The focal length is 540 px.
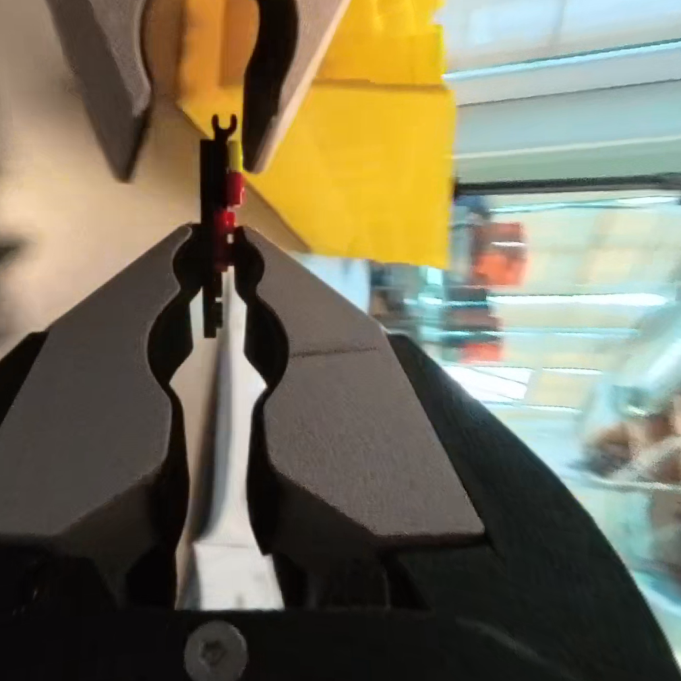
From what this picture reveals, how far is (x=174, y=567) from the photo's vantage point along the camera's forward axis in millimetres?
214

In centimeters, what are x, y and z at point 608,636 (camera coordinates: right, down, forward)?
(2.5, 2.9, 6.6)

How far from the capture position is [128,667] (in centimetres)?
5.0

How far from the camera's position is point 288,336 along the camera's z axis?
96 mm

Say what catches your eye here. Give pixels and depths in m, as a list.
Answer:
- lego assembly (218, 186): 0.121 m

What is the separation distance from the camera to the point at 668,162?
3.587 meters

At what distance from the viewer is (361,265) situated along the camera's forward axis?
0.749m

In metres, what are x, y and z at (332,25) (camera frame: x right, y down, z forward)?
(-0.003, -0.075, 0.123)

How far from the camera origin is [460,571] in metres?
0.068

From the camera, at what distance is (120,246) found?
16.7 cm

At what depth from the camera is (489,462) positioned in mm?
82

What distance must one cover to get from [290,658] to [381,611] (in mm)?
10
